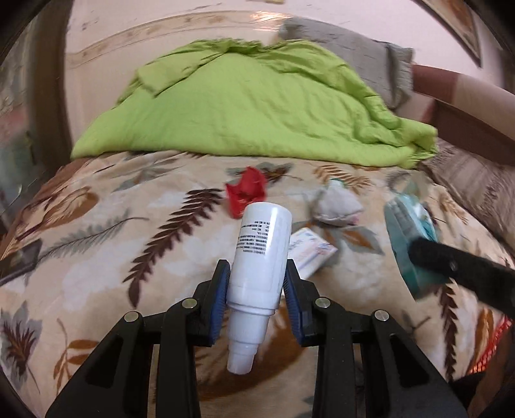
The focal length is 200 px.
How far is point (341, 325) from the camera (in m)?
0.063
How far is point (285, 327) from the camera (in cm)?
15.0
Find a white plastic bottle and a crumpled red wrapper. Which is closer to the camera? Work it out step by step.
White plastic bottle: at (261, 260), depth ≈ 9.8 cm
Crumpled red wrapper: at (246, 193), depth ≈ 29.1 cm
Depths: 9.8 < 29.1
Answer: white plastic bottle
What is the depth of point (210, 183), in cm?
35.2
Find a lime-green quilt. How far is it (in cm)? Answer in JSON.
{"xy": [245, 106], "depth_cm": 49.3}
